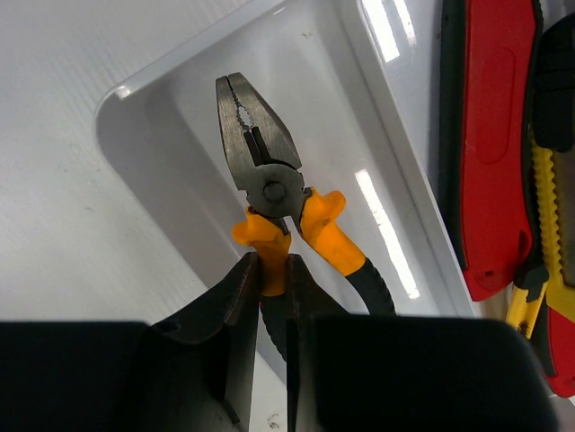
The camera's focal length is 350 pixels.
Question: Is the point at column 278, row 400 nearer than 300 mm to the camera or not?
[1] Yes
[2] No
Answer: [1] Yes

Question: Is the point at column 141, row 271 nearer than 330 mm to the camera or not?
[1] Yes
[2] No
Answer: [1] Yes

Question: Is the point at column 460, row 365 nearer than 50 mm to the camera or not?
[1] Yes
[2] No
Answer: [1] Yes

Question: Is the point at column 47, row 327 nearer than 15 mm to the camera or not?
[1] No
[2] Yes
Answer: [1] No

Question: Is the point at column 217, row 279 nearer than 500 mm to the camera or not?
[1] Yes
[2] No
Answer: [1] Yes

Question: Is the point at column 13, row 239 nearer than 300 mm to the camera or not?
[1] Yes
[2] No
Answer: [1] Yes

